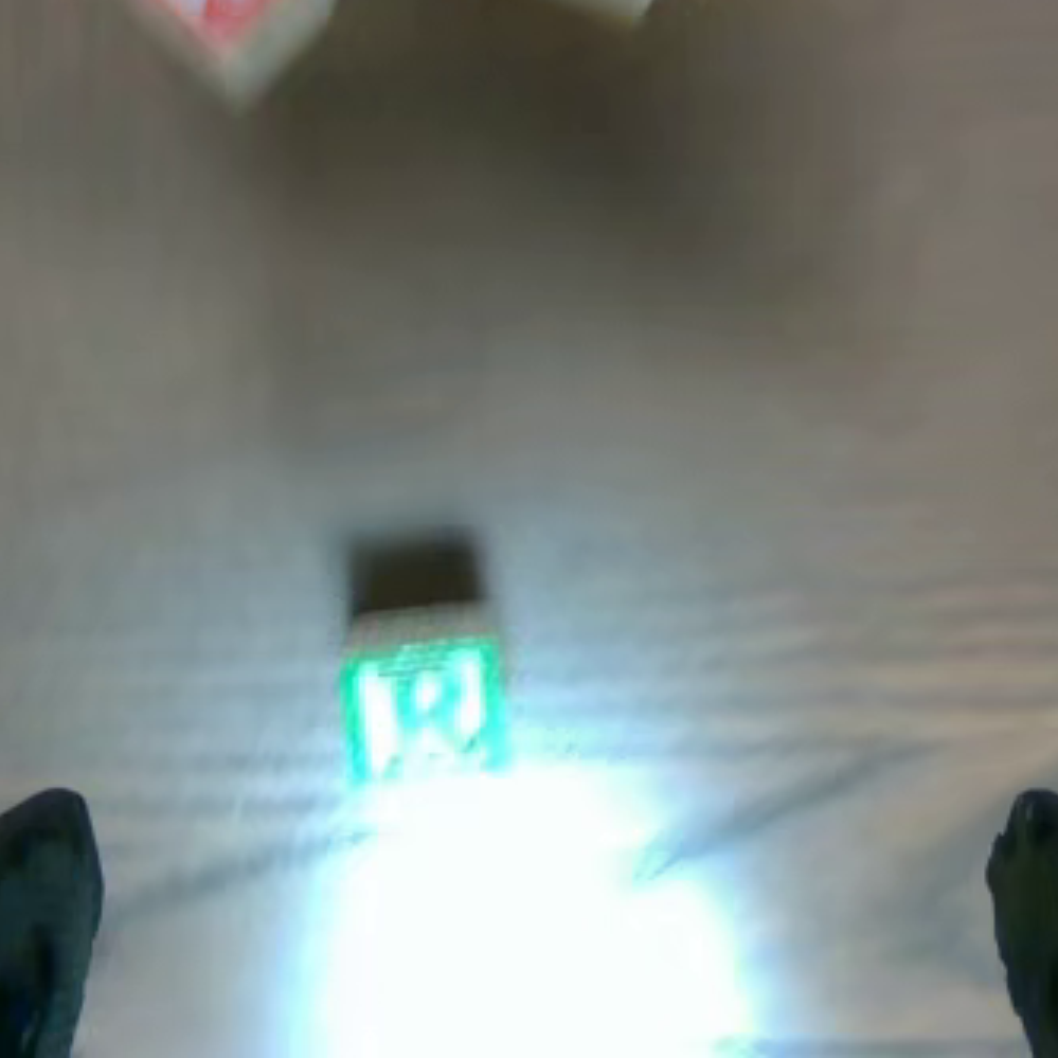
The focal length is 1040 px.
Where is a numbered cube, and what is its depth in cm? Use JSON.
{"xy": [420, 671], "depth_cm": 19.3}
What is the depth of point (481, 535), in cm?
22.2
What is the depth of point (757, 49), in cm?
21.8
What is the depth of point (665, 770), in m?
0.231
